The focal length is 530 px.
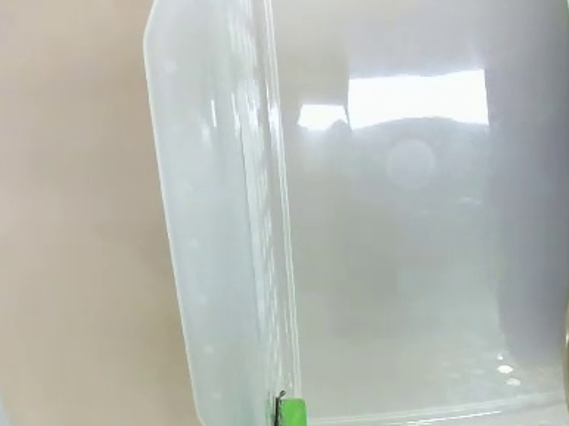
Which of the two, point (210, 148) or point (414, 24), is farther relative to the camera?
point (414, 24)

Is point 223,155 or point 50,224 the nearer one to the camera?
point 223,155

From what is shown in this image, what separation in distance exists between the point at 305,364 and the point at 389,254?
2.22 inches

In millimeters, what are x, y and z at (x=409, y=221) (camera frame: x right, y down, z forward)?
(46, 3, 196)

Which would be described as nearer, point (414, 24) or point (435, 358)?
point (414, 24)

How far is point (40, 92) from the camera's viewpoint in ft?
0.653

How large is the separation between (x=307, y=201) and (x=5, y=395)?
181 mm

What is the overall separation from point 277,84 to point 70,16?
88mm

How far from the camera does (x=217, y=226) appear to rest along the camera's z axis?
0.297 ft

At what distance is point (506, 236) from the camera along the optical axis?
0.643ft

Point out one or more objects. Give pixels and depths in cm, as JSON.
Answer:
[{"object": "basket", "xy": [227, 298], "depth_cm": 9.4}]

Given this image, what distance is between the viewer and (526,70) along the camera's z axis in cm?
18.2

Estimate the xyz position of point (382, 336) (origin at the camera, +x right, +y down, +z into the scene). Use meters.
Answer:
(0.039, 0.049, 0.206)

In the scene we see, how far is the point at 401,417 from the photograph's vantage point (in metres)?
0.214

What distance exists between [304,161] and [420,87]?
50mm

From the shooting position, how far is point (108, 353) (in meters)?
0.221

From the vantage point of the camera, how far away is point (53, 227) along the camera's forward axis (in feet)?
0.691

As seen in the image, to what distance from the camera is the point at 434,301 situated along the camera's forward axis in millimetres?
203
